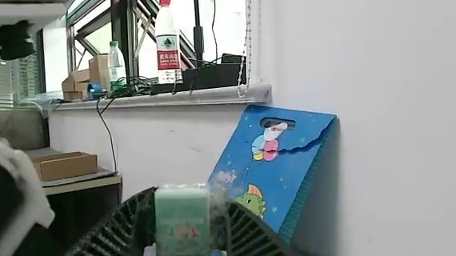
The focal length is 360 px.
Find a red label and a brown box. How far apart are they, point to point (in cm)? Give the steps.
Red label: at (166, 58), depth ≈ 96.3 cm
Brown box: at (98, 65), depth ≈ 142.8 cm
Offset in the image plane ≈ 33.1 cm
Depth offset = 142.8 - 96.3 = 46.5 cm
Straight-line distance = sqrt(offset in the image plane^2 + depth offset^2) = sqrt(33.1^2 + 46.5^2) = 57.1 cm
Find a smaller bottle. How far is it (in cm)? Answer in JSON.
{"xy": [115, 57], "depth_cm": 140.2}
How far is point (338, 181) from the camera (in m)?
0.52
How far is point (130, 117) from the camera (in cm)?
112.4
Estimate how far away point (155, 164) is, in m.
1.01
